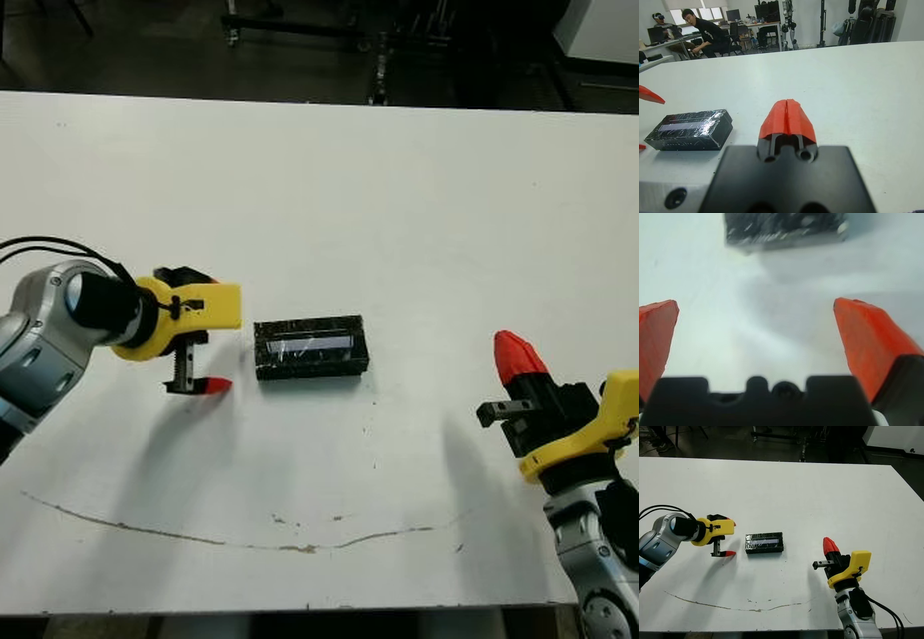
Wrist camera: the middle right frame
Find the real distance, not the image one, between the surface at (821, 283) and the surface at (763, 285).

0.034 m

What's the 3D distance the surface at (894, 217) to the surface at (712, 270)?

0.108 m

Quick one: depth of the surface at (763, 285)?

0.137 m

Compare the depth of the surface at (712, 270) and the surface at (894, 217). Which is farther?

the surface at (712, 270)

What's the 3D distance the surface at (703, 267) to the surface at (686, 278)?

0.016 m

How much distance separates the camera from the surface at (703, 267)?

0.149 m

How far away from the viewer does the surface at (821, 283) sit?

0.128 m

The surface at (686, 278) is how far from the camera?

0.154 m

